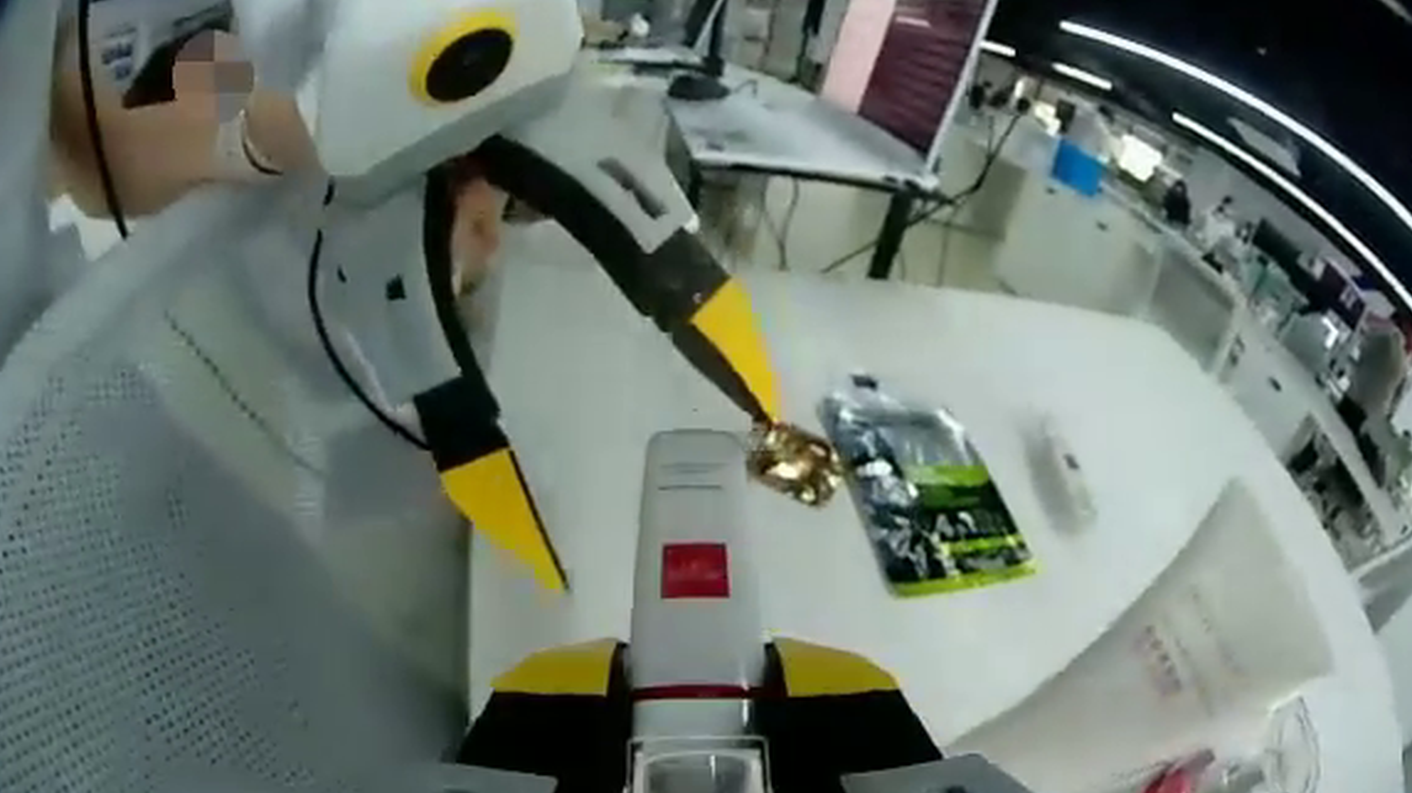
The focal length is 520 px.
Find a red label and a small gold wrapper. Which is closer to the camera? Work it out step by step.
Red label: at (693, 565), depth ~ 11.6 cm
Small gold wrapper: at (792, 459), depth ~ 32.7 cm
Depths: 11.6 < 32.7
Closer: red label
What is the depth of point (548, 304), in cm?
42.4
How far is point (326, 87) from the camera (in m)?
0.073
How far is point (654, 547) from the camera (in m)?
0.122
